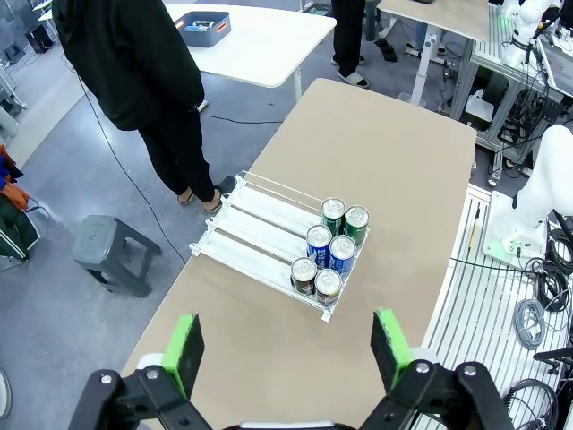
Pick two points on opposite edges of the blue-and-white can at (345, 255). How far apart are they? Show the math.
Physical span ≈ 4.8 cm
Edge pixels: (331, 253), (355, 257)
Span in pixels = √((355 − 331)² + (257 − 253)²) = 24 px
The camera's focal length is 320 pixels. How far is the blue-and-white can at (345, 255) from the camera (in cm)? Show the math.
Depth = focal length × physical span ÷ span in pixels = 320 × 4.8 ÷ 24 = 64.0 cm
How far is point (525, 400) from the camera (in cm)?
62.4
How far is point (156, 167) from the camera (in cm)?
162.9
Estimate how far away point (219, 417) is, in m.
0.60
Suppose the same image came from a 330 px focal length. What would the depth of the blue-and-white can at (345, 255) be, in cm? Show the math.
Depth = focal length × physical span ÷ span in pixels = 330 × 4.8 ÷ 24 = 66.0 cm
